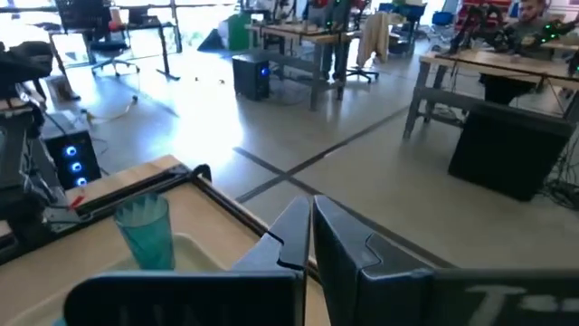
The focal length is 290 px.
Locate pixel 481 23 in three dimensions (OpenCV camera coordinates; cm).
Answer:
(186.6, -135.1, 280.2)

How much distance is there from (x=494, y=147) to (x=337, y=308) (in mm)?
2954

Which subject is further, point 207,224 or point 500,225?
point 500,225

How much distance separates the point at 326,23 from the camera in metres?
3.972

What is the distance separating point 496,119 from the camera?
2398mm

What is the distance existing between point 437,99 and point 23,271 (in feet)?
10.744

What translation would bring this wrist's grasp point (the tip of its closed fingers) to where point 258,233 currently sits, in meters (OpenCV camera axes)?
(-0.085, 0.158, 0.646)

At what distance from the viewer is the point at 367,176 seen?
265.4 cm

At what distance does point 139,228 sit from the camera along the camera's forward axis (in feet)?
1.684

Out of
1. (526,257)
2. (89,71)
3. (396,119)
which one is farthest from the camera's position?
(89,71)

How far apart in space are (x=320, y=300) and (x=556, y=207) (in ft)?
8.984

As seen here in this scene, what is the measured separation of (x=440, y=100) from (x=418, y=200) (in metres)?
1.211

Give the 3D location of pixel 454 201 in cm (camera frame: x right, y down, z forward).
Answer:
(135.4, 30.3, 237.5)

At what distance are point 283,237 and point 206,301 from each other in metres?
0.039

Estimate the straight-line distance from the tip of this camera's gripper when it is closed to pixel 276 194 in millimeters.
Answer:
2289

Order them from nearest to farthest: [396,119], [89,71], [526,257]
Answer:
[526,257] < [396,119] < [89,71]

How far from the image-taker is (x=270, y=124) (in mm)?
3537

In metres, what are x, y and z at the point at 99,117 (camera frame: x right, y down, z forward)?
(-2.244, -0.560, 3.510)

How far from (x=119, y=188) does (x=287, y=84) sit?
4211 mm

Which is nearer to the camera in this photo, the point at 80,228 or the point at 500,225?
the point at 80,228

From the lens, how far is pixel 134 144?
297.7 cm

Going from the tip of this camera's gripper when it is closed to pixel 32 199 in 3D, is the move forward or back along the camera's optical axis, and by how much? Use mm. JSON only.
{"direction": "forward", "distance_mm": 514}

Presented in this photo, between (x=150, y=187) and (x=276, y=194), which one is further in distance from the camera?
(x=276, y=194)

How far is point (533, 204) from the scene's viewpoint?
7.781 feet

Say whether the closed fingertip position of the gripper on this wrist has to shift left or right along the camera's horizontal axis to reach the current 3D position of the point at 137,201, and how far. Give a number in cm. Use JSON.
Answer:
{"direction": "left", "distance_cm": 29.6}

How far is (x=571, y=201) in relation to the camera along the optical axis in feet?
7.887

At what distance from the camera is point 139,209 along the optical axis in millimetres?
562
